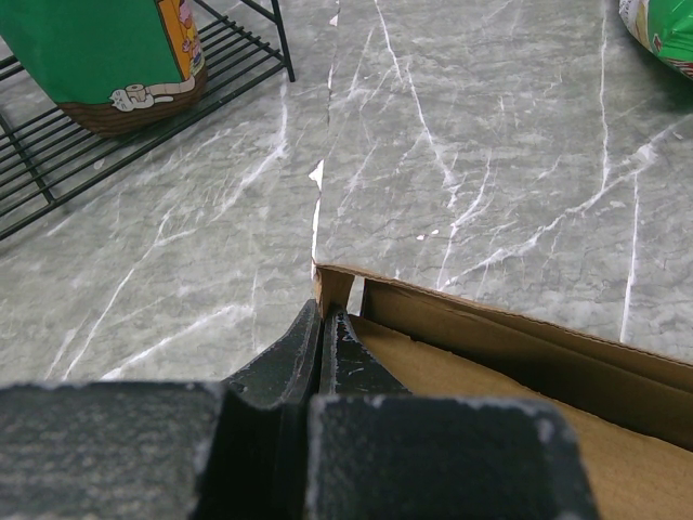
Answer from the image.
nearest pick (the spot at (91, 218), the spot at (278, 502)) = spot at (278, 502)
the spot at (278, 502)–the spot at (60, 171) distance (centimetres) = 35.6
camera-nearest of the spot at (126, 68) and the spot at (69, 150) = spot at (126, 68)
